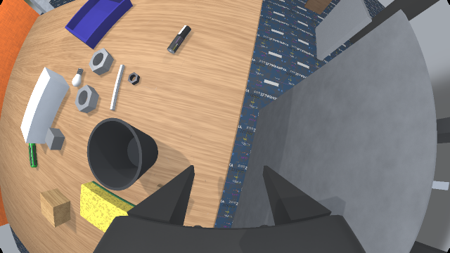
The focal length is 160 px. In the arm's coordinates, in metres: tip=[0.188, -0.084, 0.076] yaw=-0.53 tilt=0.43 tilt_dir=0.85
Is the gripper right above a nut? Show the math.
Nut: pixel (132, 76)
Where the gripper would land: (224, 163)
Offset right in the image ≈ -0.142 m
Offset up in the image ≈ 0.123 m
Image right, in the arm's axes = (cos(yaw), sin(yaw)) = (cos(-0.53), sin(-0.53)) = (0.863, -0.506)
Image up, in the arm's axes = (-sin(yaw), cos(yaw)) = (0.506, 0.863)
Move = offset right * image right + offset up * image up = -0.142 * (0.863, -0.506) + 0.123 * (0.506, 0.863) = (-0.060, 0.178) m
Target = tip + move = (0.188, -0.084) + (-0.060, 0.178) = (0.128, 0.094) m
Distance to move = sqrt((-0.060)^2 + 0.178^2) = 0.188 m
Lined up (within 0.02 m)? 0.188 >= 0.02, so no
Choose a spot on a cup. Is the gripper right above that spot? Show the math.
Cup: pixel (119, 153)
Where the gripper would land: (224, 163)
Offset right in the image ≈ -0.141 m
Offset up in the image ≈ 0.009 m
Image right, in the arm's axes = (cos(yaw), sin(yaw)) = (cos(-0.53), sin(-0.53)) = (0.863, -0.506)
Image up, in the arm's axes = (-sin(yaw), cos(yaw)) = (0.506, 0.863)
Move = offset right * image right + offset up * image up = -0.141 * (0.863, -0.506) + 0.009 * (0.506, 0.863) = (-0.117, 0.079) m
Target = tip + move = (0.188, -0.084) + (-0.117, 0.079) = (0.071, -0.005) m
Distance to move = sqrt((-0.117)^2 + 0.079^2) = 0.141 m
Lined up (within 0.02 m)? 0.141 >= 0.02, so no
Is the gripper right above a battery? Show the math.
Battery: pixel (178, 39)
Where the gripper would land: (224, 163)
Offset right in the image ≈ -0.071 m
Offset up in the image ≈ 0.178 m
Image right, in the arm's axes = (cos(yaw), sin(yaw)) = (cos(-0.53), sin(-0.53)) = (0.863, -0.506)
Image up, in the arm's axes = (-sin(yaw), cos(yaw)) = (0.506, 0.863)
Move = offset right * image right + offset up * image up = -0.071 * (0.863, -0.506) + 0.178 * (0.506, 0.863) = (0.029, 0.190) m
Target = tip + move = (0.188, -0.084) + (0.029, 0.190) = (0.217, 0.106) m
Distance to move = sqrt(0.029^2 + 0.190^2) = 0.192 m
Lined up (within 0.02 m)? 0.192 >= 0.02, so no
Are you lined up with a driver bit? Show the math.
Driver bit: pixel (117, 87)
Where the gripper would land: (224, 163)
Offset right in the image ≈ -0.166 m
Offset up in the image ≈ 0.107 m
Image right, in the arm's axes = (cos(yaw), sin(yaw)) = (cos(-0.53), sin(-0.53)) = (0.863, -0.506)
Image up, in the arm's axes = (-sin(yaw), cos(yaw)) = (0.506, 0.863)
Move = offset right * image right + offset up * image up = -0.166 * (0.863, -0.506) + 0.107 * (0.506, 0.863) = (-0.089, 0.176) m
Target = tip + move = (0.188, -0.084) + (-0.089, 0.176) = (0.099, 0.092) m
Distance to move = sqrt((-0.089)^2 + 0.176^2) = 0.197 m
Lined up (within 0.02 m)? 0.197 >= 0.02, so no
